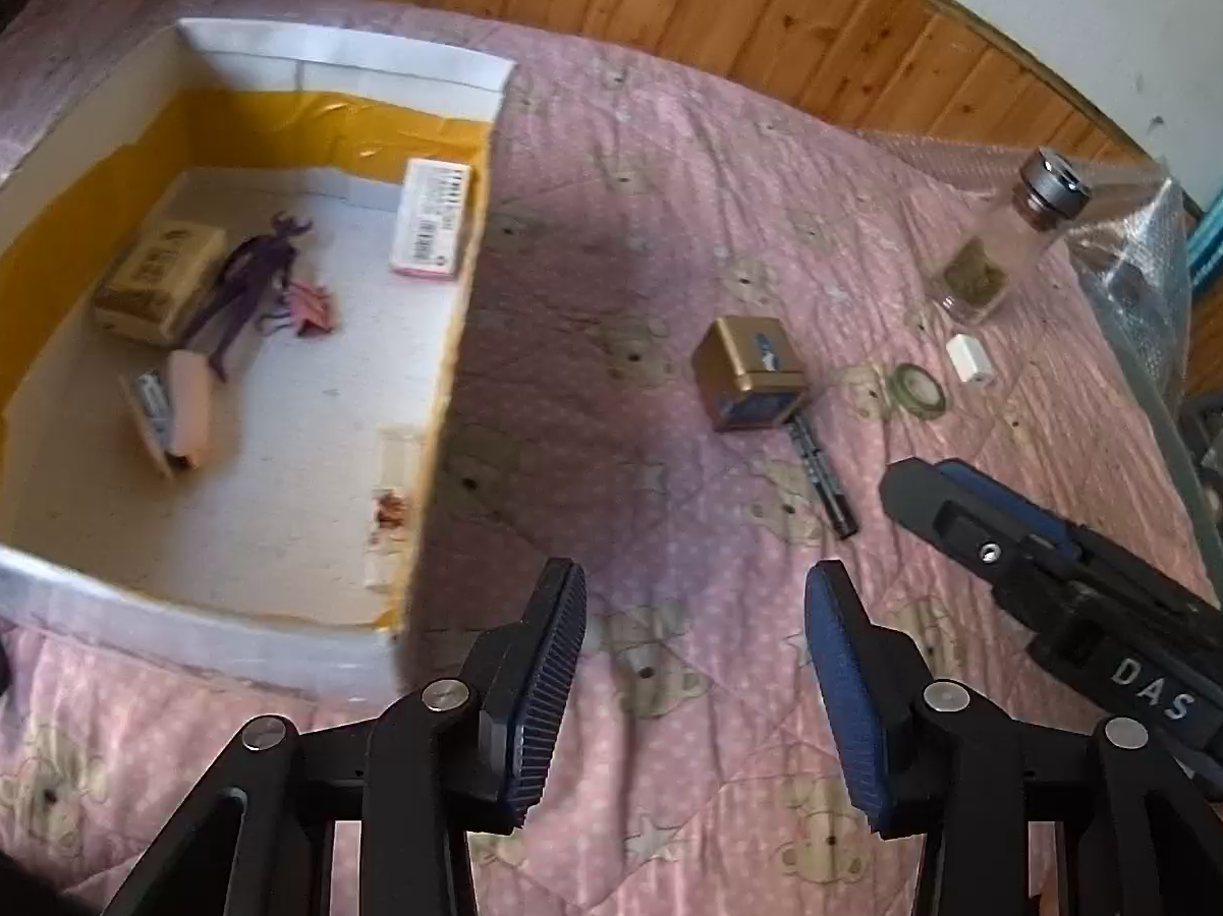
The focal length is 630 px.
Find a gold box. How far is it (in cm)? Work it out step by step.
Pixel: (745, 365)
Opposite edges: (730, 317), (767, 427)
Apparent span = sqrt((767 - 730)^2 + (427 - 317)^2) = 116 px
Actual span ≈ 6.9 cm
Depth = focal length * actual span / apparent span = 630 * 6.9 / 116 = 37.5 cm
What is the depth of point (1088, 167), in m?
0.759
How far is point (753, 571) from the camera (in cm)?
32.3
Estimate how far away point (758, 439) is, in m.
0.379
